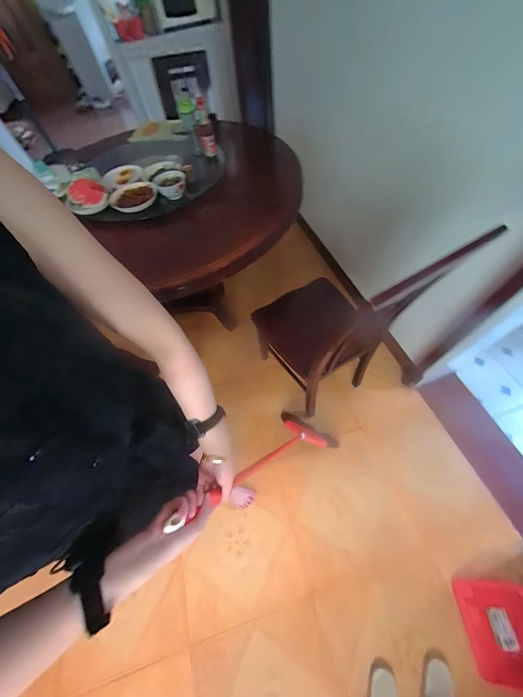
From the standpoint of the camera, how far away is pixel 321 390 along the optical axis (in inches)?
52.39

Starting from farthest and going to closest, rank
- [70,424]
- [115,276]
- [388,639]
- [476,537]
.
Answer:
1. [476,537]
2. [388,639]
3. [115,276]
4. [70,424]

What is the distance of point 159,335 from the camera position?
35.3cm

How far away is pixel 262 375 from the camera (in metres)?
1.46

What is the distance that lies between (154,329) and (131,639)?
1.25 m

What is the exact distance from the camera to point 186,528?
1.238ft

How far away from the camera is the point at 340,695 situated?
829mm

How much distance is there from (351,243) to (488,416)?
116.9 cm

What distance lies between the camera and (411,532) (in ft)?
3.39

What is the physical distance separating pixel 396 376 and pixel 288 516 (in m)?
0.90

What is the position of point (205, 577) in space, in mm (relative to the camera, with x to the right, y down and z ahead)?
(-230, 941, 1003)

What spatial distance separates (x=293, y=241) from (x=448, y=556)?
1757 mm

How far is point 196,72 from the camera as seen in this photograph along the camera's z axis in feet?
4.22

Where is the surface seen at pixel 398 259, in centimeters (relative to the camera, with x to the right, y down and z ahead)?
(76.5, -50.0, 136.7)

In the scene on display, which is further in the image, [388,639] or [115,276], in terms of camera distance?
[388,639]

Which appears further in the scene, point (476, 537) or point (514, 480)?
point (514, 480)

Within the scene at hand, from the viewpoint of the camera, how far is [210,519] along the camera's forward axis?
1089 mm

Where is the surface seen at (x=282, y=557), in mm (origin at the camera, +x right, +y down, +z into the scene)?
(88, 875, 1025)

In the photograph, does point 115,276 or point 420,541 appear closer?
point 115,276

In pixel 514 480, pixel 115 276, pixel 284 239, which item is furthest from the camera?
pixel 284 239

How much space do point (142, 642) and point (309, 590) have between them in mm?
632

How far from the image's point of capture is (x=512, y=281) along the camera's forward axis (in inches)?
28.30

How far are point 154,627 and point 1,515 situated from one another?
1.18 metres
